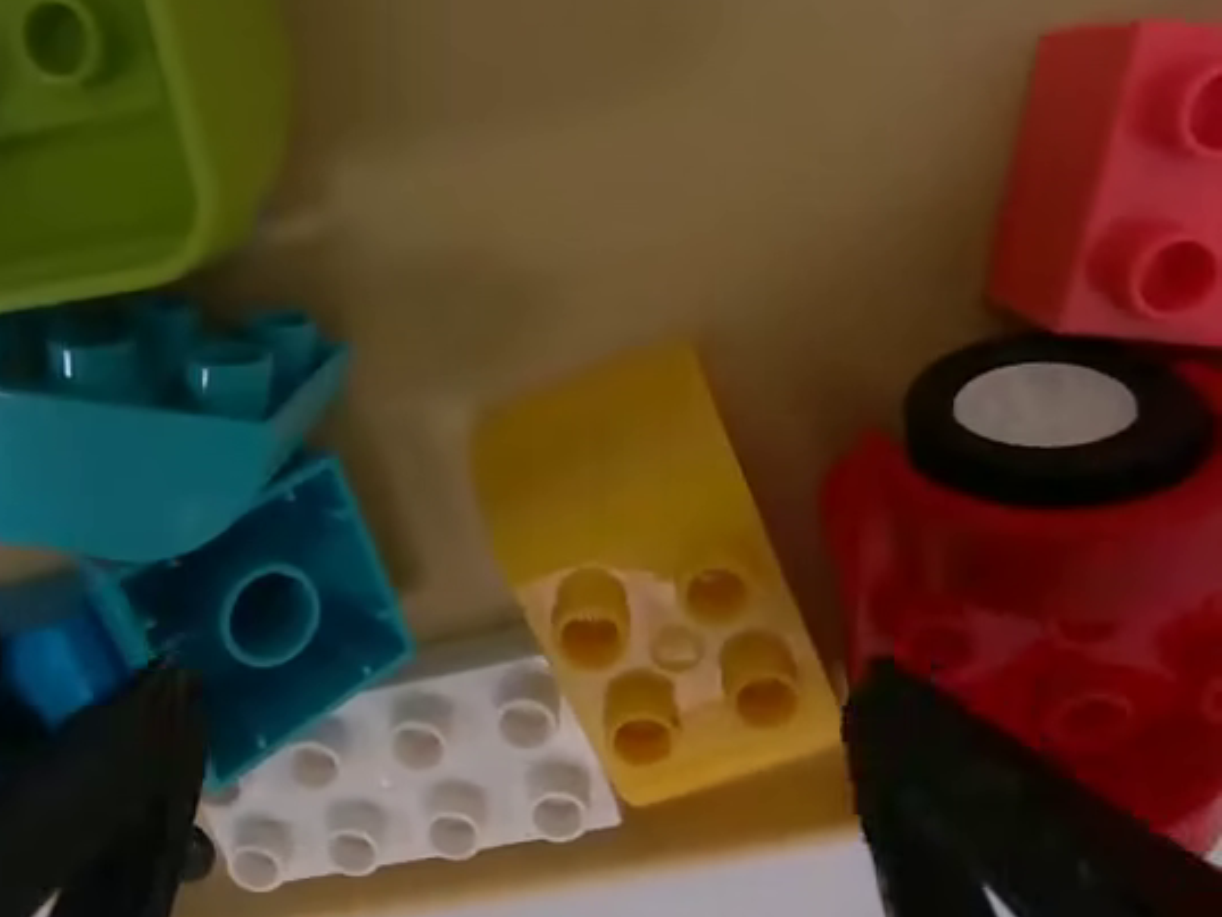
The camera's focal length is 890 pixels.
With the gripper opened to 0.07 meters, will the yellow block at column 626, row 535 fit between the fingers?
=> Yep
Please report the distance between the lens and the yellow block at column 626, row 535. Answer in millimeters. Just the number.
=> 108
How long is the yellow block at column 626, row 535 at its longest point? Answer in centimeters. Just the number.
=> 5.6
